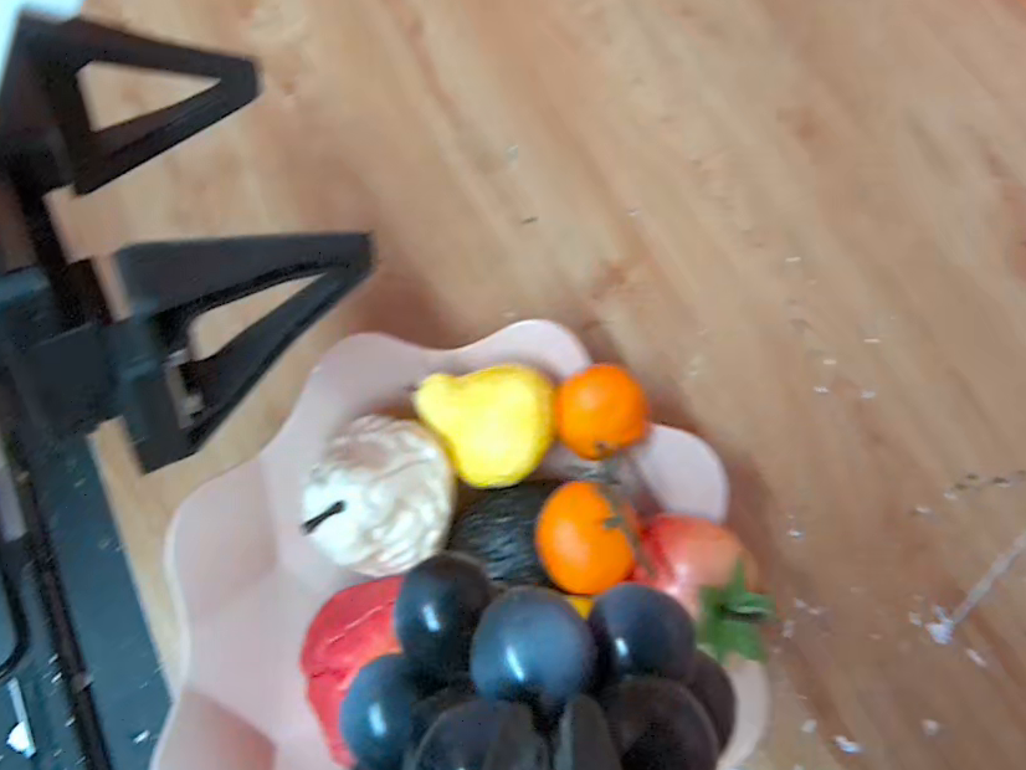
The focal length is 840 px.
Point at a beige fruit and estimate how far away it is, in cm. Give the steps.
Location: (380, 492)
Endpoints: (306, 476), (452, 518)
Size in the image = √((452 − 306)² + (518 − 476)²) = 152 px
Actual size ≈ 6.4 cm
Depth = focal length × actual size / size in the image = 840 × 6.4 / 152 = 35.4 cm
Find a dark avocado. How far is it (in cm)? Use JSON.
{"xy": [501, 529], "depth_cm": 37.1}
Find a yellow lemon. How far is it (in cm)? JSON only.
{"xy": [488, 420], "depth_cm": 36.9}
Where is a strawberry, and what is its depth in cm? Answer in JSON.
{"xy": [697, 563], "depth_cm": 34.1}
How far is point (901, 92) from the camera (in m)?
0.589
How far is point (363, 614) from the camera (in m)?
0.341
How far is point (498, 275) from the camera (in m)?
0.491
